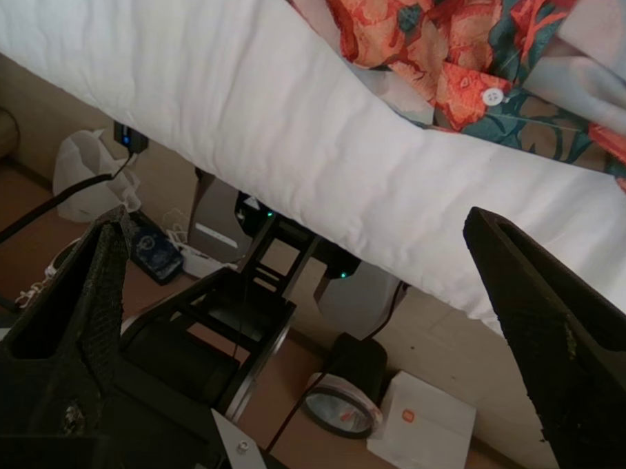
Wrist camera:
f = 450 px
Operator: which is deeper the spot at (416, 193) or the spot at (532, 27)
Robot: Checking the spot at (416, 193) against the spot at (532, 27), the farther from the camera turns out to be the spot at (416, 193).
Operator: Not the pixel distance, the real one: how far is the spot at (190, 72) from the spot at (234, 408)?
Robot: The 3D distance between the spot at (190, 72) and the spot at (234, 408) comes to 38 centimetres.
Operator: farther from camera: the spot at (253, 38) or the spot at (377, 41)?
Robot: Between the spot at (253, 38) and the spot at (377, 41), the one lying at greater depth is the spot at (253, 38).
Operator: Tell me the distance between the spot at (377, 41) and the spot at (580, 196).
Robot: The Euclidean distance from the spot at (377, 41) to the spot at (580, 196) measures 23 centimetres.
Operator: camera to the spot at (234, 408) longer than camera to the spot at (580, 196)?
Robot: Yep
